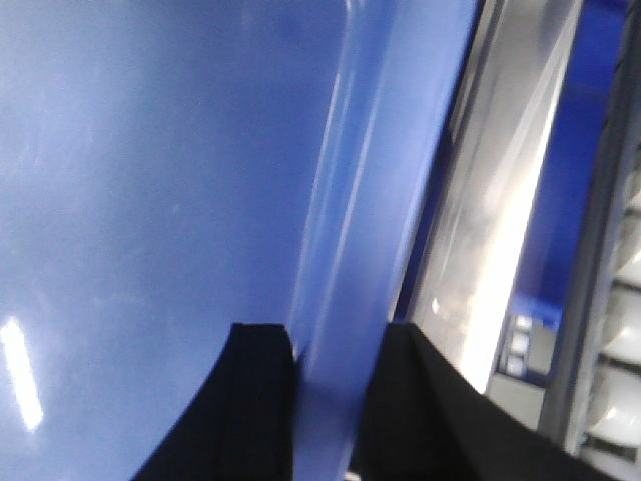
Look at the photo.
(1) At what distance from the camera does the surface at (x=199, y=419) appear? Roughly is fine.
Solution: around 8 centimeters
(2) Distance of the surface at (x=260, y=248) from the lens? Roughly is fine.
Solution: around 18 centimeters
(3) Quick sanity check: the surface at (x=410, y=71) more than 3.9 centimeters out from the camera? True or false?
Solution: true
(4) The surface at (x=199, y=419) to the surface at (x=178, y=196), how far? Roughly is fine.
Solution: around 11 centimeters
